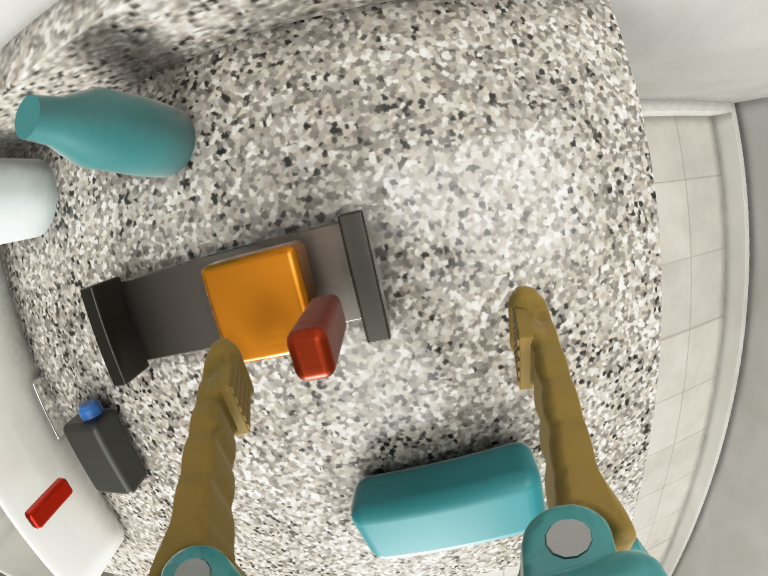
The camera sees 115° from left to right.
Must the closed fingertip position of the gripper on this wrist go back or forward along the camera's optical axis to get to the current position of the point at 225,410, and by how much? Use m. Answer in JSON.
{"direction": "back", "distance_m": 0.039}

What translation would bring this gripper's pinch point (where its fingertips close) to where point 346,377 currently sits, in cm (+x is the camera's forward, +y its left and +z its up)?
(11.5, 2.5, -4.3)

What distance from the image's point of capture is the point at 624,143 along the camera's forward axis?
0.813 ft

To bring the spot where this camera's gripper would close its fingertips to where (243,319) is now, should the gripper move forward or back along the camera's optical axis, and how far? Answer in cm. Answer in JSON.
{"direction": "forward", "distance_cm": 3.1}

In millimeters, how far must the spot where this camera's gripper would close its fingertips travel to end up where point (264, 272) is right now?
74

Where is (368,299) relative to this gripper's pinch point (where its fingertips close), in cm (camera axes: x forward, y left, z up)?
(4.9, 0.5, 1.9)

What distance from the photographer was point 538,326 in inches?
5.40

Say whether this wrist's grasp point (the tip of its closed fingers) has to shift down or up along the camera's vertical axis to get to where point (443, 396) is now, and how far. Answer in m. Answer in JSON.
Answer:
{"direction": "down", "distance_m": 0.060}

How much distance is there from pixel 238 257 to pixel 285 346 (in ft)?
0.18

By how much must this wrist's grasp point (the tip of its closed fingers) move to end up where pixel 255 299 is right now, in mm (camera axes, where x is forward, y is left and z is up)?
(28, 67, 20)

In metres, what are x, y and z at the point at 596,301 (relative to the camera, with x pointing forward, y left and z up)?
(0.277, -0.172, -0.011)

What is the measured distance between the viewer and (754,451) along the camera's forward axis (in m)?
1.01

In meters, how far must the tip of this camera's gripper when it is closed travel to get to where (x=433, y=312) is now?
0.11

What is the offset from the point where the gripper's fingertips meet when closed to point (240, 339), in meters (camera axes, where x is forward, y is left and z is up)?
(0.033, 0.078, -0.004)

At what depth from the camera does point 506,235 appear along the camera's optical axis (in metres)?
0.27

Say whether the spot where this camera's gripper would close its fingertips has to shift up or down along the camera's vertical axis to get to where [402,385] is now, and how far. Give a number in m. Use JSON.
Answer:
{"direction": "down", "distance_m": 0.050}

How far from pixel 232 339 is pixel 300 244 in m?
0.07

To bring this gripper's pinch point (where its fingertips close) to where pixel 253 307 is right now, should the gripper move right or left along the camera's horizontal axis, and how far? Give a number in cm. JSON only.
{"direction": "left", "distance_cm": 6.8}

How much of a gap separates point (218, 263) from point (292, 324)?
0.06 meters

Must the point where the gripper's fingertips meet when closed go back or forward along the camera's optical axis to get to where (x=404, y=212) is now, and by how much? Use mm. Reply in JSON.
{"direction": "forward", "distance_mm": 87}
